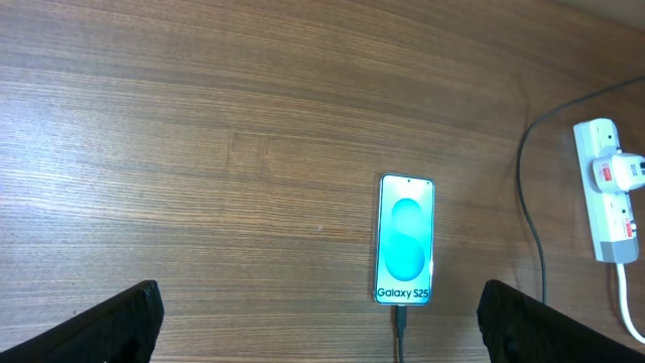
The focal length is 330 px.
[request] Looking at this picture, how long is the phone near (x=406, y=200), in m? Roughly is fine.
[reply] I make the phone near (x=406, y=200) about 0.14 m.
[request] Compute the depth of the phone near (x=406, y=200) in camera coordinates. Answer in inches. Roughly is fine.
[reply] It's about 15 in away.
